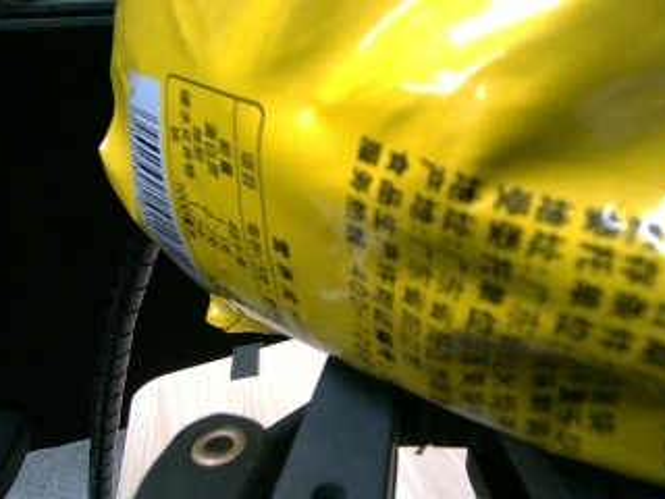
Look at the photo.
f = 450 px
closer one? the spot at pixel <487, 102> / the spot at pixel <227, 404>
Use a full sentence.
The nearer to the camera, of the spot at pixel <487, 102> and the spot at pixel <227, 404>, is the spot at pixel <487, 102>.
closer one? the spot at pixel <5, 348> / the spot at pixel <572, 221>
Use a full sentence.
The nearer to the camera, of the spot at pixel <5, 348> and the spot at pixel <572, 221>, is the spot at pixel <572, 221>.
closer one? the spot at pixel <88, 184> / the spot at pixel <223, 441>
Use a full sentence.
The nearer to the camera, of the spot at pixel <88, 184> and the spot at pixel <223, 441>, is the spot at pixel <223, 441>.
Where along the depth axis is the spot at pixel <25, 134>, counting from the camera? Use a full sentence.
In camera coordinates, the spot at pixel <25, 134> has a depth of 0.51 metres.
